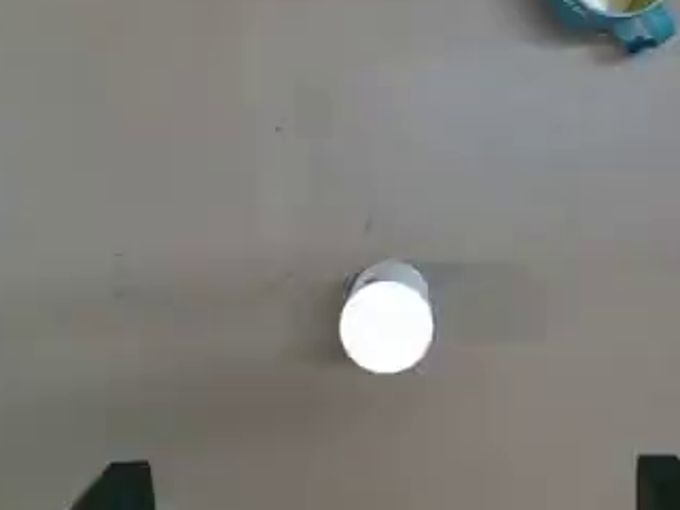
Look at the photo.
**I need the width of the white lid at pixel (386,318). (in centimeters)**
I'd estimate 5.6 centimeters.

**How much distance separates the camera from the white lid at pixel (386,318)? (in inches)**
Looks like 20.0 inches.

